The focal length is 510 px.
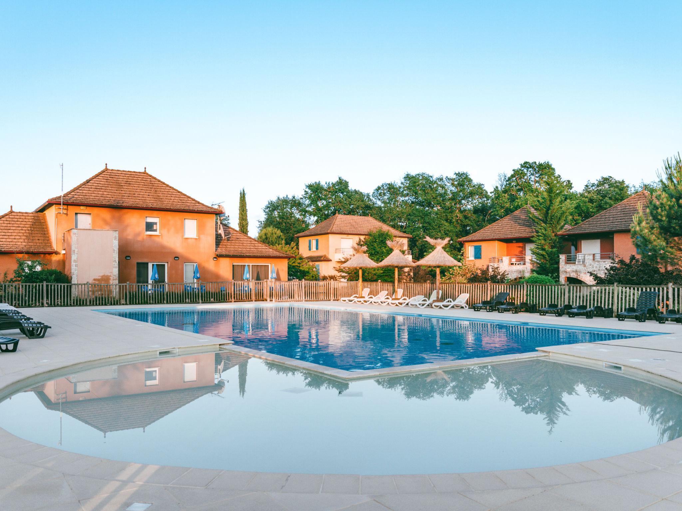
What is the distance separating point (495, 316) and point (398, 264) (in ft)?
31.3

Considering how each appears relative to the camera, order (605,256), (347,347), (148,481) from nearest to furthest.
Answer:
1. (148,481)
2. (347,347)
3. (605,256)

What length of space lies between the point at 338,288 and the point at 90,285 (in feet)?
44.5

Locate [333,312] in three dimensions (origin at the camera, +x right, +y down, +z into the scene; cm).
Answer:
(-35, 264, 2342)

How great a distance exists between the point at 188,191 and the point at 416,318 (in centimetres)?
1937

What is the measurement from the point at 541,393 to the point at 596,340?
7.58 m

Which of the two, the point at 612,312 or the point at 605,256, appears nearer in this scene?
the point at 612,312

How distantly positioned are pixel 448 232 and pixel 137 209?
35349 millimetres

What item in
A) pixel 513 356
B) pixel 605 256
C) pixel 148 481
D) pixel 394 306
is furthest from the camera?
pixel 605 256

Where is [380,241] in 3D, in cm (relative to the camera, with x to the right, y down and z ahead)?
(258, -96, 3347)

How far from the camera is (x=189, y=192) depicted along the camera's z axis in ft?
108

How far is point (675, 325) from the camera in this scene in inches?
626

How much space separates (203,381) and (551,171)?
59.7 meters

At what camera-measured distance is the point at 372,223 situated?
52438mm

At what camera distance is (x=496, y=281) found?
27312mm

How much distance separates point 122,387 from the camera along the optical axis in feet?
25.4

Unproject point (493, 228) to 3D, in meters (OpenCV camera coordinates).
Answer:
(12.96, -2.33, 43.00)

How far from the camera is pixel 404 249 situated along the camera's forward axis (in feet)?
143

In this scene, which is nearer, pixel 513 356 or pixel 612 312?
pixel 513 356

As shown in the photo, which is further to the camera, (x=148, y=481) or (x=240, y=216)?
(x=240, y=216)

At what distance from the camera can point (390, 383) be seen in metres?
8.06

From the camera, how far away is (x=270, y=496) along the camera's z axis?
362cm

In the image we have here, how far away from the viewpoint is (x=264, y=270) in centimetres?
3466
